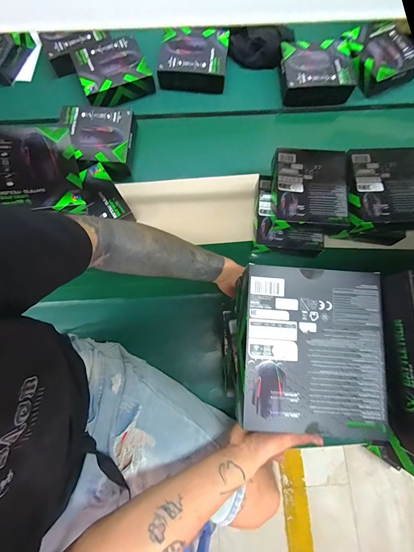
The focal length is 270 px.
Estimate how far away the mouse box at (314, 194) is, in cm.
60.7
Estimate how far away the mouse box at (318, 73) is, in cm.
71.7
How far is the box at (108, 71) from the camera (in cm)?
70.8
